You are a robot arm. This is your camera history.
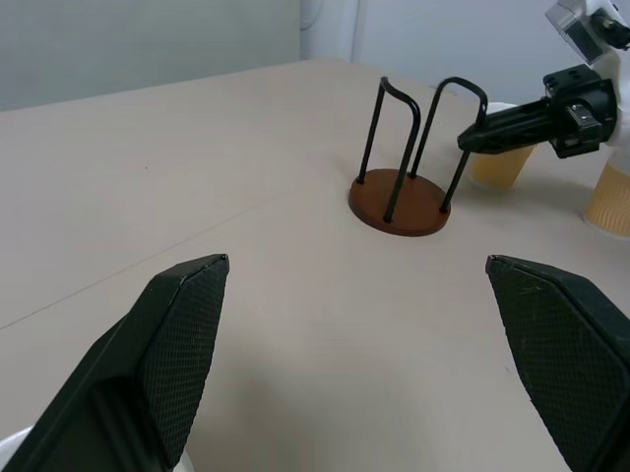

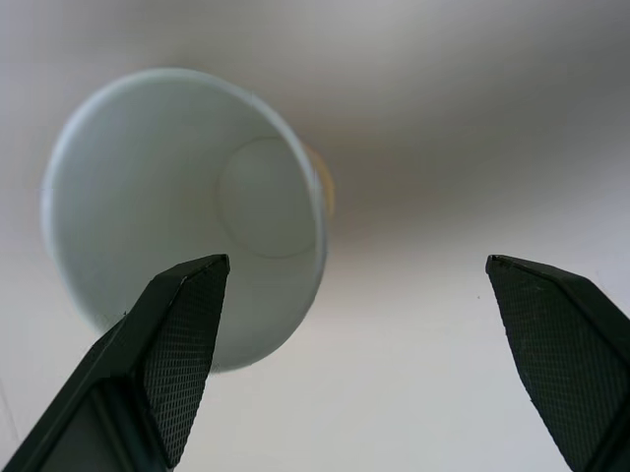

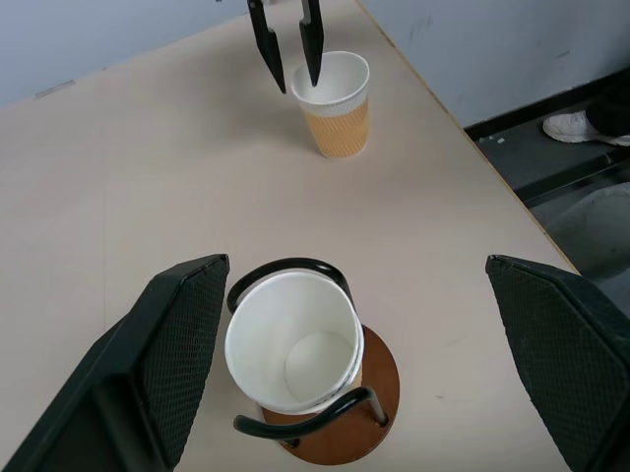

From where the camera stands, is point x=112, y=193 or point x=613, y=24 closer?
point x=112, y=193
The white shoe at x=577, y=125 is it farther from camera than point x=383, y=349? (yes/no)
Yes
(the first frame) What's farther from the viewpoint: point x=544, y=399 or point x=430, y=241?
point x=430, y=241
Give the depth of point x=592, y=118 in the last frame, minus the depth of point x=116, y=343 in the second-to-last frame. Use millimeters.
990
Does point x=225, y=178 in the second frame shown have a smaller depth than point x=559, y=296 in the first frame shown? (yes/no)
No
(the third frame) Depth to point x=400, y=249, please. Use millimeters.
330
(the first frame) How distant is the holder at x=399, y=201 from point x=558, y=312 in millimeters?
310
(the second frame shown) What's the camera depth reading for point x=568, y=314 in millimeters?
70
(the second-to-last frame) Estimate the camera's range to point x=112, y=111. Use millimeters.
96
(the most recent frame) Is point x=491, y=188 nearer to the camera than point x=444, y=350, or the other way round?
point x=444, y=350
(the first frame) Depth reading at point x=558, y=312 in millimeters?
73
